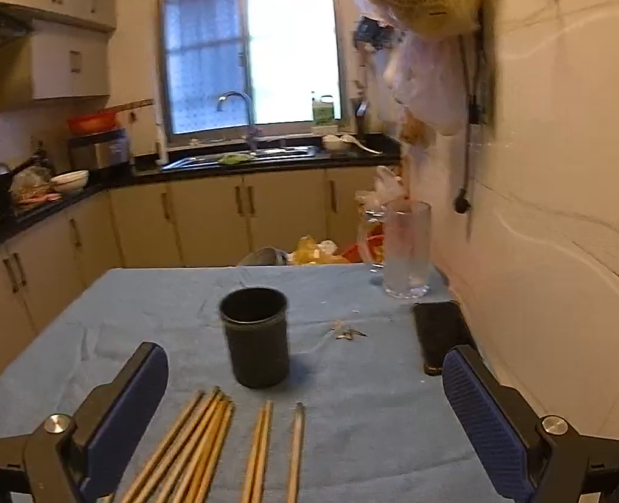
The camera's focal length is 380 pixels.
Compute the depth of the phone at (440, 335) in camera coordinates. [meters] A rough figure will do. 0.5 m
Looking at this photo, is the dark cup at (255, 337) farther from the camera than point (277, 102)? nope
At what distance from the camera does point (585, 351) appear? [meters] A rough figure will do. 0.4 m
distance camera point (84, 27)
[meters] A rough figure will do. 1.6 m
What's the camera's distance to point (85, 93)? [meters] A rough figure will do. 1.7 m
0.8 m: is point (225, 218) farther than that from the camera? yep
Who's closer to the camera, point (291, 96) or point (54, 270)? point (54, 270)
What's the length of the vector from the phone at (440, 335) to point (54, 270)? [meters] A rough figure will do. 1.4 m
